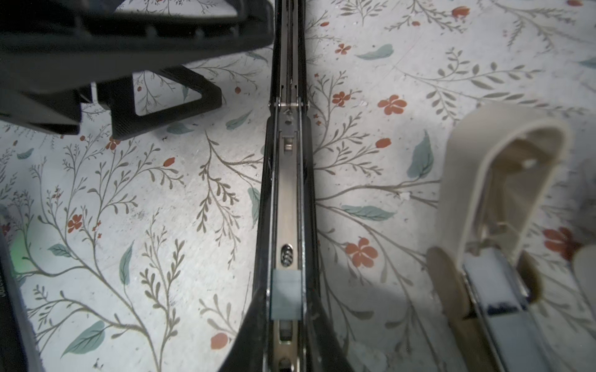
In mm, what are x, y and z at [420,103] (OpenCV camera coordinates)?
(90, -49, 140)

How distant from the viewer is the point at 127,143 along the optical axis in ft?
0.668

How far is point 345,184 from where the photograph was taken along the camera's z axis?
132 mm

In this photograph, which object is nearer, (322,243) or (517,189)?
(517,189)

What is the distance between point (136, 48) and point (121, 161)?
182mm

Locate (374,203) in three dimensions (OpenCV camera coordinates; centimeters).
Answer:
(5.2, 1.3, 12.3)

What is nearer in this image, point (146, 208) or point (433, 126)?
point (433, 126)

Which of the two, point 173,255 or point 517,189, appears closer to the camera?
point 517,189

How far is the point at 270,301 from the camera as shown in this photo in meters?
0.081

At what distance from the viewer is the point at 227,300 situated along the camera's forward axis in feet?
0.408

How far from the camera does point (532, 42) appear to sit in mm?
135

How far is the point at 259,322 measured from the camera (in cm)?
6.3

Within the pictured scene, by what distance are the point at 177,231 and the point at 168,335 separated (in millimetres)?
59

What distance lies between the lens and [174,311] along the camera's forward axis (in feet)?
0.427

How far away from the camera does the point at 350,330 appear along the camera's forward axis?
0.103m

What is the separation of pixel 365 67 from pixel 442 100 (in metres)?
0.059

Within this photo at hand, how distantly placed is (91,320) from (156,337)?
5.6 cm
